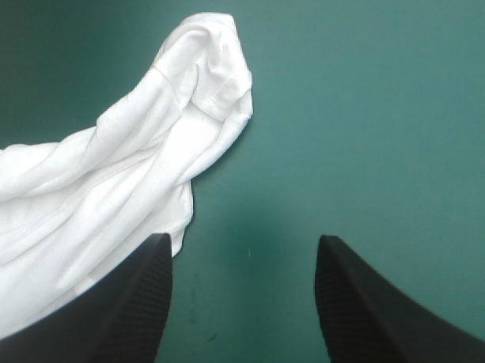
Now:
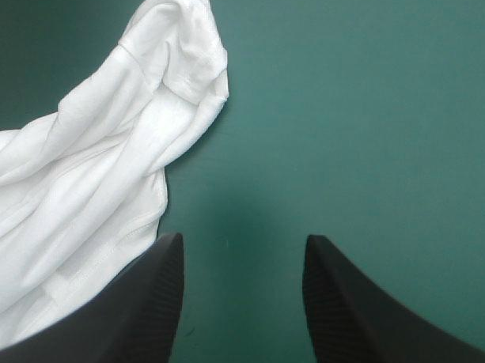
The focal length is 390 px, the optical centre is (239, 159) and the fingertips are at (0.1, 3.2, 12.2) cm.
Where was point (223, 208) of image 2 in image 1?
[245, 219]
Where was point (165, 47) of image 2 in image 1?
[195, 69]
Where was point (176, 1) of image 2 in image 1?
[206, 28]
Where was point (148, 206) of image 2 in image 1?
[175, 216]
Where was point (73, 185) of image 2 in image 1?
[107, 194]
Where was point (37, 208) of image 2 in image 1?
[72, 215]
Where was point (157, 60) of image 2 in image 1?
[186, 80]
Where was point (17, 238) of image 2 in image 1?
[53, 243]
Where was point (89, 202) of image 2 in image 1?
[121, 211]
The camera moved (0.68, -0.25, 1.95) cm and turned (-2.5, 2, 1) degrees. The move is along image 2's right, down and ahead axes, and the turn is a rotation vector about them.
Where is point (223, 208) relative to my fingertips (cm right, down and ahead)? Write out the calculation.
Same point in image 1: (245, 219)
Lens distortion: small
With the camera's turn undone = (245, 219) rotated by (2.5, -2, -1) degrees = (232, 202)
Disparity in x = 232 − 223 = 9 px, too small to triangulate
Estimated depth ≈ 31.8 cm
Right of the camera = (x − centre x) × depth ÷ focal length = (223 − 239) × 31.8 ÷ 390 = -1.3 cm
Down from the camera = (y − centre y) × depth ÷ focal length = (208 − 159) × 31.8 ÷ 390 = 4.0 cm
From the fingertips = (right, down, depth) − fingertips = (-1.3, 4.0, 31.8) − (0.1, 3.2, 12.2) = (-1.4, 0.8, 19.6) cm
Would the fingertips close on that exact spot? no
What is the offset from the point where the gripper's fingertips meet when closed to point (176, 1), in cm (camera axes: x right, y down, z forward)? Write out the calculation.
Same point in image 1: (206, 28)
Lens distortion: small, but the point shifts too little to triangulate reliably
Estimated depth ≈ 28.0 cm
Right of the camera = (x − centre x) × depth ÷ focal length = (176 − 239) × 28.0 ÷ 390 = -4.5 cm
Down from the camera = (y − centre y) × depth ÷ focal length = (1 − 159) × 28.0 ÷ 390 = -11.3 cm
From the fingertips = (right, down, depth) − fingertips = (-4.5, -11.3, 28.0) − (0.1, 3.2, 12.2) = (-4.6, -14.5, 15.8) cm
Would the fingertips close on that exact spot? no
